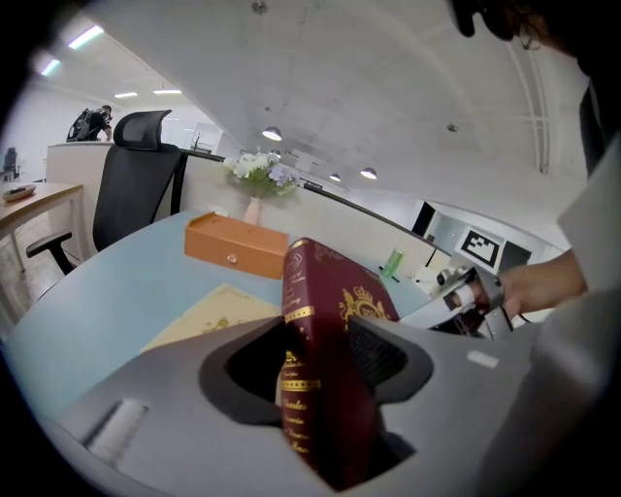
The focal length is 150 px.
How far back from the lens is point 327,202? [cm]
The depth is 69.9 cm.

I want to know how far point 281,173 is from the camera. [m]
Around 0.510 m.

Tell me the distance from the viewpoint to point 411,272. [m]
Estimated at 1.092 m.

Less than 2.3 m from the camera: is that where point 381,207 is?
No

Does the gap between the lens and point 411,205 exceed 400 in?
No

